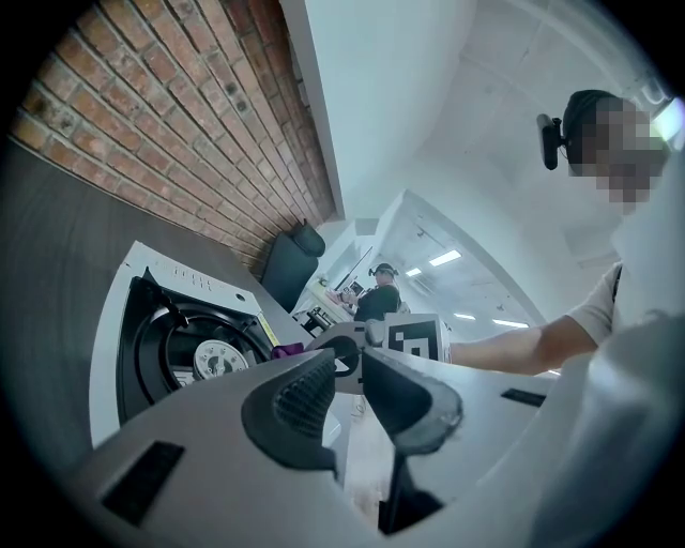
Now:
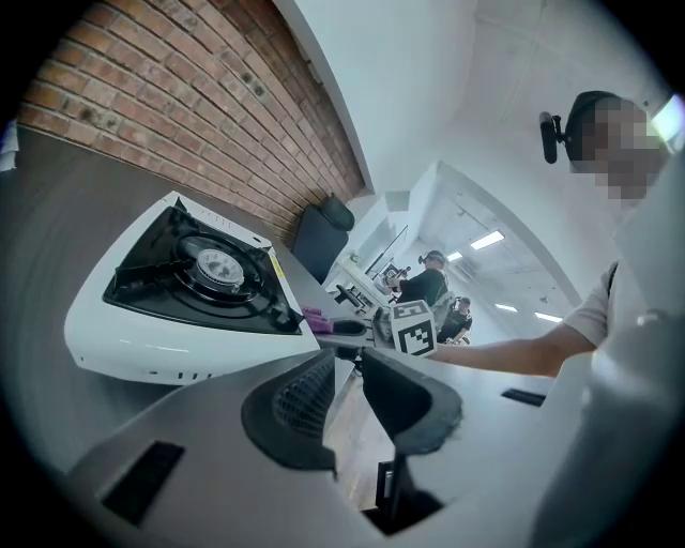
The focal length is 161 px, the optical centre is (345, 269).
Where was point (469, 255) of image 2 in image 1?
[428, 271]
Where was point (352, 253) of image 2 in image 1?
[321, 277]
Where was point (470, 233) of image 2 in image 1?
[429, 252]
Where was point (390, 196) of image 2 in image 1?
[359, 222]
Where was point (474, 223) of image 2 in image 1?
[433, 242]
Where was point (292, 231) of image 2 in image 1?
[261, 258]
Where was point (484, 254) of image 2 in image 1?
[442, 270]
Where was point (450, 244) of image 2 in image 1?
[409, 261]
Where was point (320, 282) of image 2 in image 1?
[288, 310]
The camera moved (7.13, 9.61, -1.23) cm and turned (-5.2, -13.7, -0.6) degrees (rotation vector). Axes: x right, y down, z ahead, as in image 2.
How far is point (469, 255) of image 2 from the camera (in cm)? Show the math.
Match in image 1: (428, 271)
Lens distortion: too large to triangulate
Estimated depth ≈ 406.3 cm
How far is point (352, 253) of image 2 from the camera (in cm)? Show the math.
Match in image 1: (321, 277)
Lens distortion: small
Without the rotation = (321, 277) rotated by (5.2, 13.7, 0.6) degrees = (360, 262)
Disparity in y = 262 - 253 = 9 px, too small to triangulate
Estimated depth ≈ 159.6 cm
